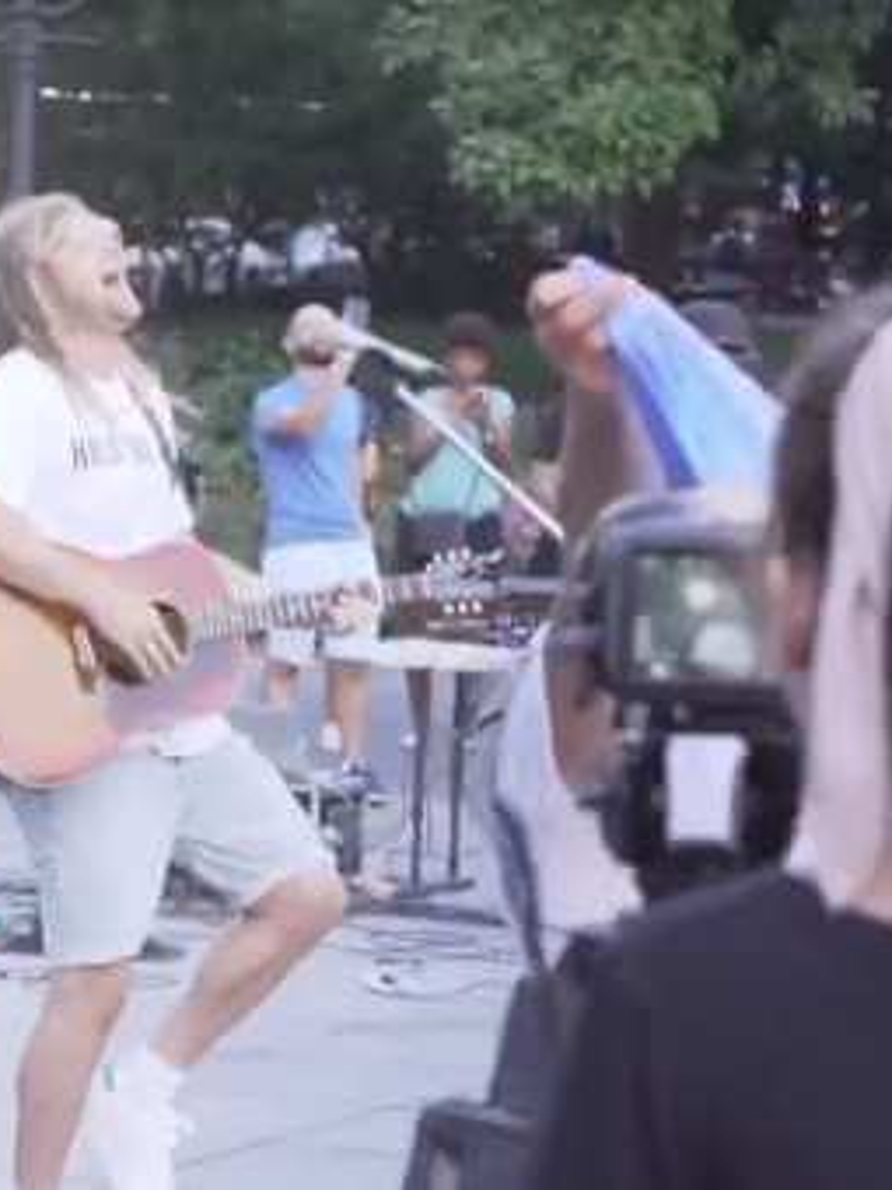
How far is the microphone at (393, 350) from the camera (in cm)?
968.8
